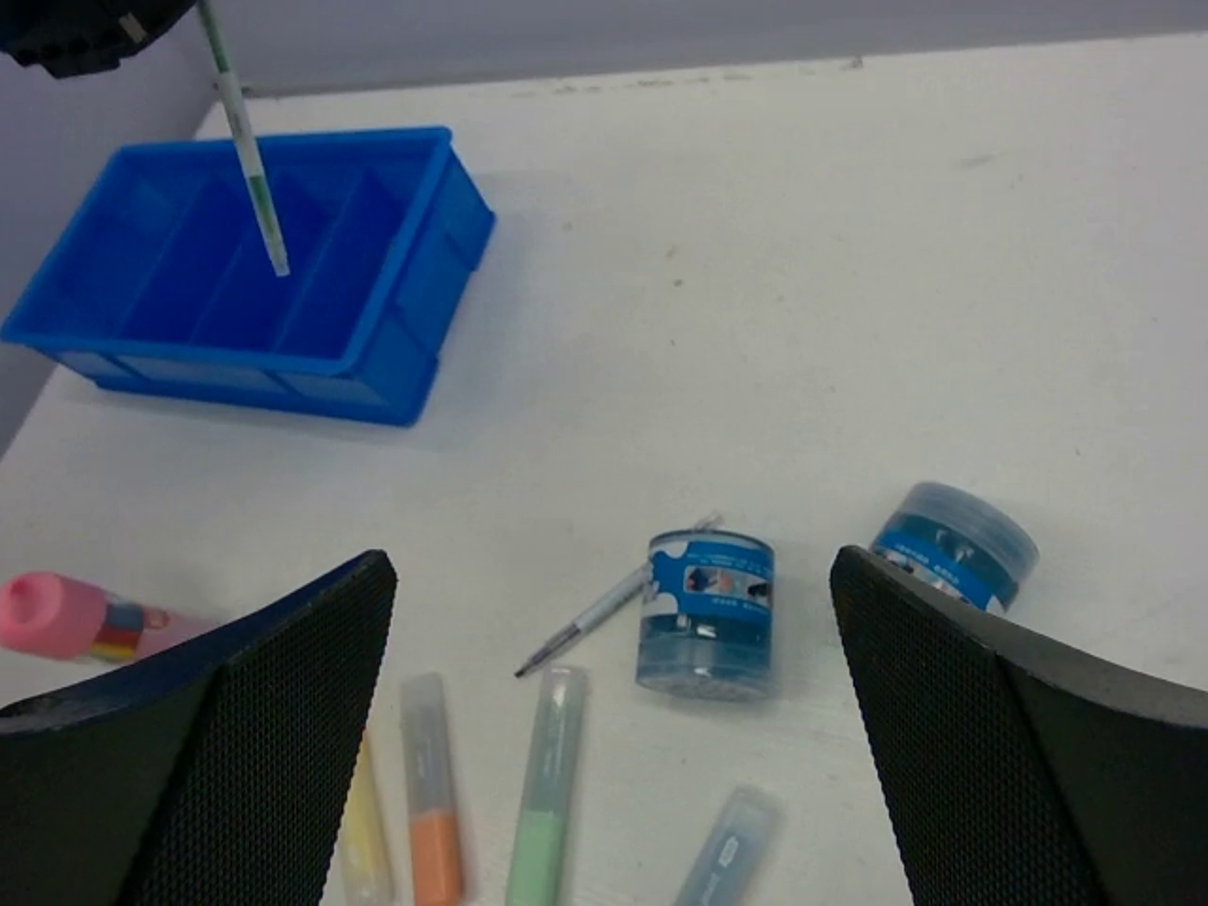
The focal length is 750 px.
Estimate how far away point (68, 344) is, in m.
0.533
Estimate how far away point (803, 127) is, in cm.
52.3
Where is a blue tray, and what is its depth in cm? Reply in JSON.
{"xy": [157, 297], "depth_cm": 58.1}
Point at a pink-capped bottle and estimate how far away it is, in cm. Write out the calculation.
Position in the image: (61, 618)
Opposite edges: (95, 658), (111, 594)
Span in the image = √((111 − 95)² + (658 − 594)²) = 66 px
True span ≈ 3.5 cm
Distance from the camera = focal length × true span ÷ span in the image = 750 × 3.5 ÷ 66 = 39.8 cm
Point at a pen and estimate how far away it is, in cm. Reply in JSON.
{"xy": [627, 589], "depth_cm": 41.3}
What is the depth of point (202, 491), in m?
0.546
